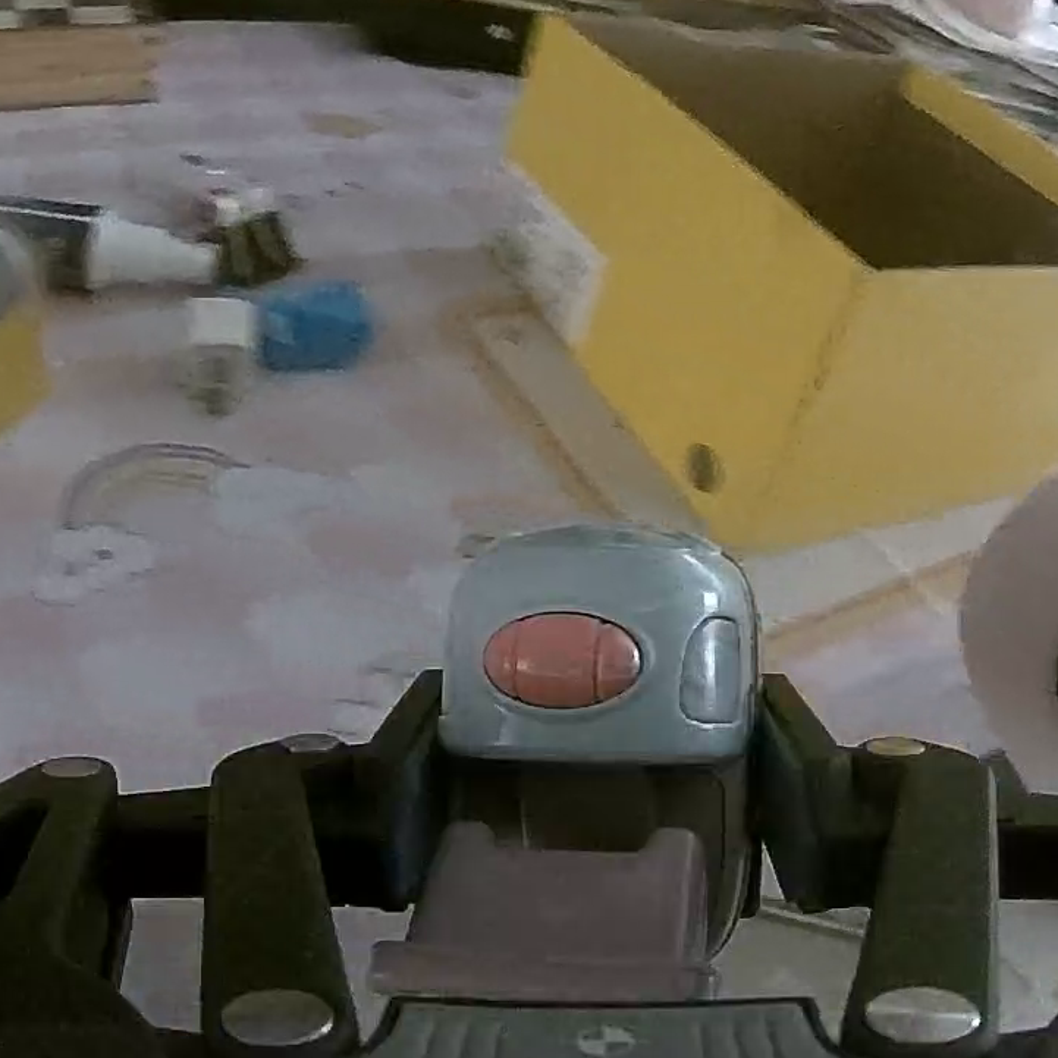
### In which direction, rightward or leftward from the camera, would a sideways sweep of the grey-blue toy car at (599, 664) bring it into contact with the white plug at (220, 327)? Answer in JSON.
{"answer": "leftward"}

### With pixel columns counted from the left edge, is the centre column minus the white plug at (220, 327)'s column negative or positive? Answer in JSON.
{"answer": "positive"}

